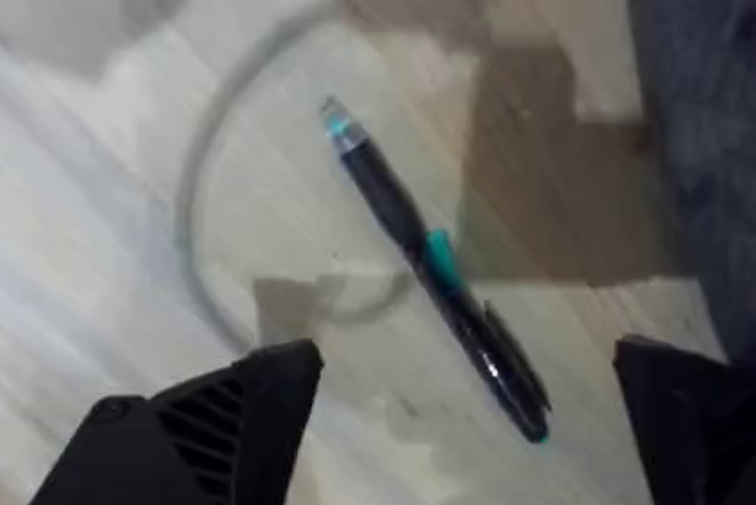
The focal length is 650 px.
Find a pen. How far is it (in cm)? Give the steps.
Position in the image: (493, 348)
Endpoints: (328, 101), (547, 431)
Size in pixels = √((547 - 328)² + (431 - 101)²) = 396 px
Real size ≈ 14.2 cm
Depth = focal length × real size / size in pixels = 650 × 14.2 / 396 = 23.3 cm
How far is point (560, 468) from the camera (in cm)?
26.8
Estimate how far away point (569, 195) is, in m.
0.219
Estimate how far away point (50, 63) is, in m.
0.210
